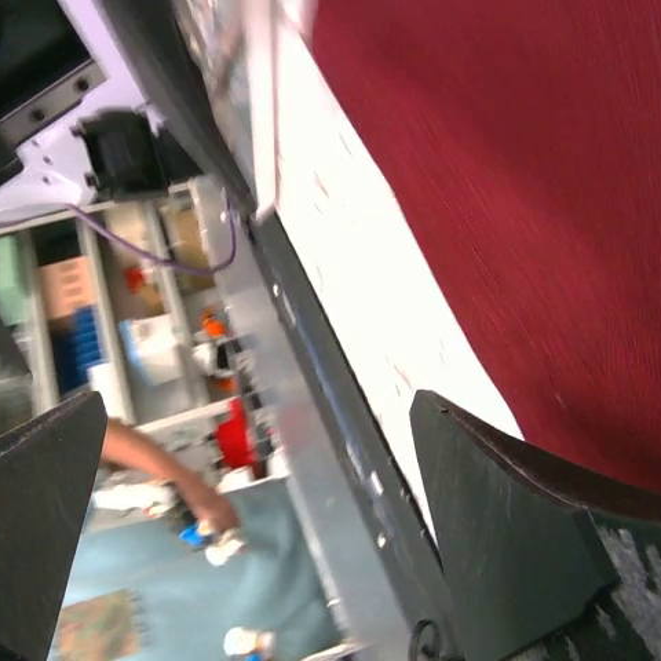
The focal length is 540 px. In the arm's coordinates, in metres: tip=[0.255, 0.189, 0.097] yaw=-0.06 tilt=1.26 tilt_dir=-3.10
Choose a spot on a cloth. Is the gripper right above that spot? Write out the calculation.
Cloth: pixel (539, 134)
Spot straight below the gripper: (507, 329)
Error right in the picture ≈ -0.019 m, ignoring height (the point only appears right of the landing spot because of the viewpoint)
Error up in the picture ≈ 0.055 m
Picture right, in the arm's axes = (cos(yaw), sin(yaw)) = (cos(-0.06), sin(-0.06)) = (0.998, -0.060)
Picture up, in the arm's axes = (-sin(yaw), cos(yaw)) = (0.060, 0.998)
Move = error right × picture right + error up × picture up = -0.019 × (0.998, -0.060) + 0.055 × (0.060, 0.998) = (-0.016, 0.056) m
Target = tip + move = (0.255, 0.189) + (-0.016, 0.056) = (0.239, 0.245) m
Length of the move = √((-0.016)² + 0.056²) = 0.058 m
Lined up (within 0.02 m)? 0.058 ≥ 0.02, so no
